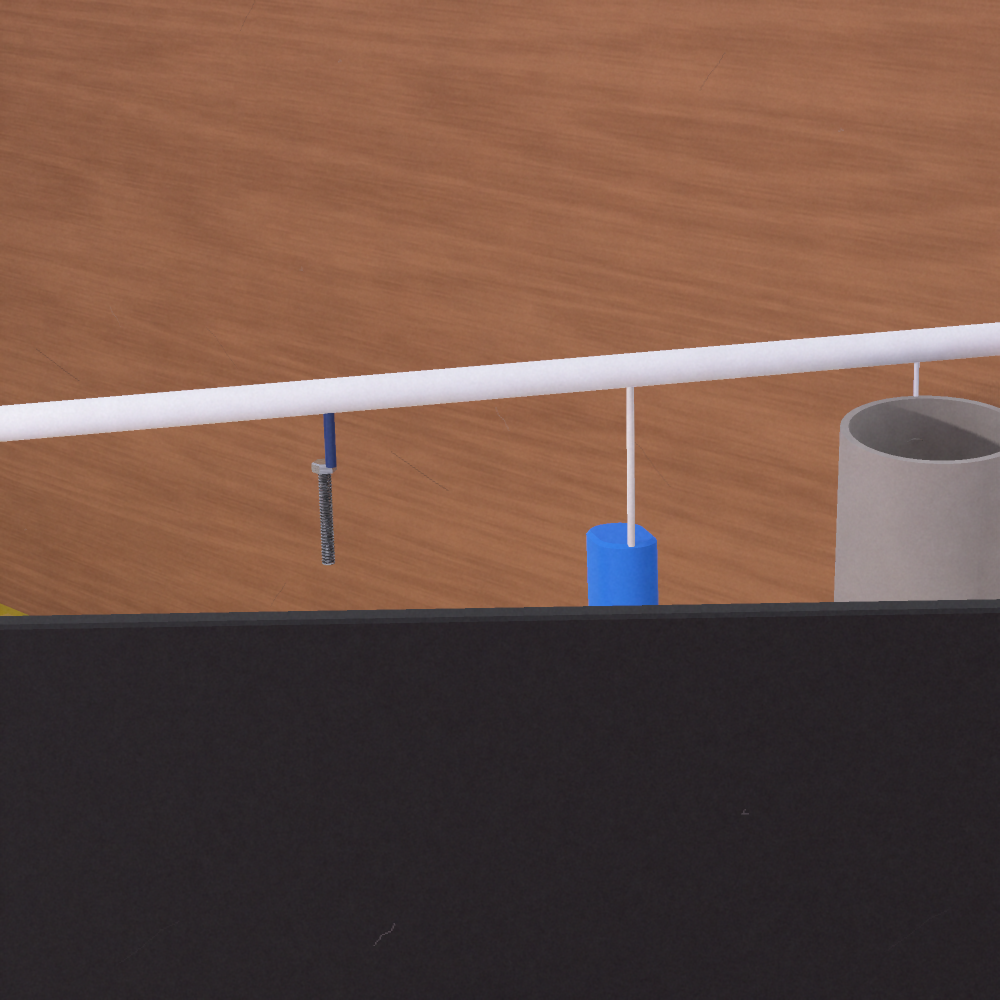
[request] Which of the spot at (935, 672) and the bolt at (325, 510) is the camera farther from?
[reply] The bolt at (325, 510)
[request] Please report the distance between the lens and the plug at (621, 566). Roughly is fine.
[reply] 38 inches
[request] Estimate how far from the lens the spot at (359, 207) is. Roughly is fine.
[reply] 59 inches
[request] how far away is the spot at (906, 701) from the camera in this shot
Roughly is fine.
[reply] 25 inches
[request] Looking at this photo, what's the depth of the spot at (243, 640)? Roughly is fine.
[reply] 25 inches
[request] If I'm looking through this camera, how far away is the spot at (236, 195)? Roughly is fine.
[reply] 62 inches
